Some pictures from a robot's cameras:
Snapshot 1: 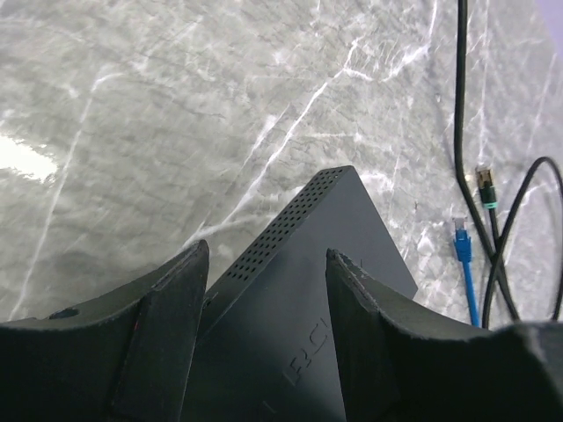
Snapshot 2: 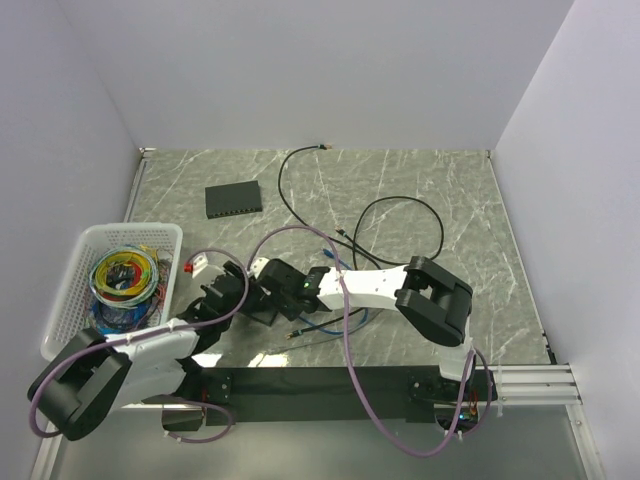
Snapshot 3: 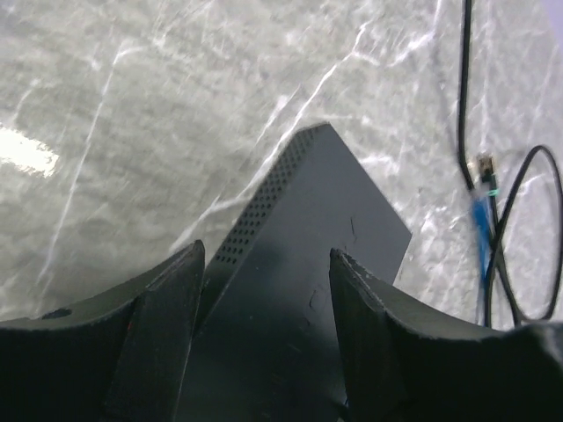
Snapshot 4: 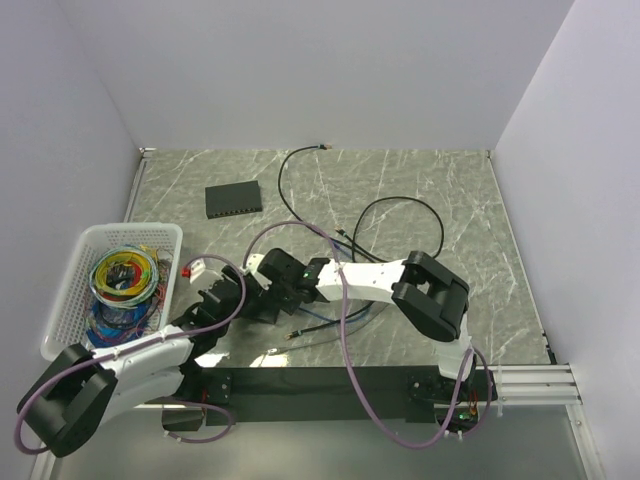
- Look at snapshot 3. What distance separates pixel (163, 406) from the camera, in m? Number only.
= 0.100
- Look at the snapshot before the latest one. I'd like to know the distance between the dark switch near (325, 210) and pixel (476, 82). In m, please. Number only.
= 0.282
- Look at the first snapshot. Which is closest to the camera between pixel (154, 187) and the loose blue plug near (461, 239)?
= pixel (154, 187)
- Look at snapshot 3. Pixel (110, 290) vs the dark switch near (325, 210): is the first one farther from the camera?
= No
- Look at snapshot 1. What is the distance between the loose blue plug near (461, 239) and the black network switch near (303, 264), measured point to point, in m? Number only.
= 0.195
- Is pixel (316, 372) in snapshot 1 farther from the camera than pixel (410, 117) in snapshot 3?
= No
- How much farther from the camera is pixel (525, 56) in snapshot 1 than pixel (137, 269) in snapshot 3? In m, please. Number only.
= 0.301
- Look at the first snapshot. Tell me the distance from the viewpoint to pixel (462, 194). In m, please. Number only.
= 0.320
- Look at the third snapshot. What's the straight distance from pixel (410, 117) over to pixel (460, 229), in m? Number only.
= 0.122
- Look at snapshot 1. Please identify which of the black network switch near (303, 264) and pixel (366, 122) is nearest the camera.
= black network switch near (303, 264)
